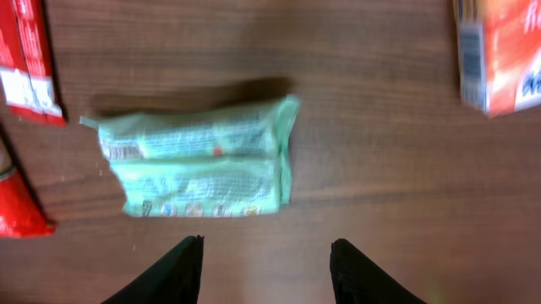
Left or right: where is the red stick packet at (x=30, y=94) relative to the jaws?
left
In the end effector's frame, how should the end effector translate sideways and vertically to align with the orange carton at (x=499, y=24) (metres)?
0.097 metres to the right / 0.072 metres up
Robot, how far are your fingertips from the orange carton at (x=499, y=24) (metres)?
0.132 metres
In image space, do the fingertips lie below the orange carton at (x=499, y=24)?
yes
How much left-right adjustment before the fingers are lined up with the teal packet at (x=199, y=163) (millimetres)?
41 millimetres to the left
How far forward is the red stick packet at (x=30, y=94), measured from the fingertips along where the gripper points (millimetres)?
88 millimetres
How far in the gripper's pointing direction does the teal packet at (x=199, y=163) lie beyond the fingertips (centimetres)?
7.3 centimetres
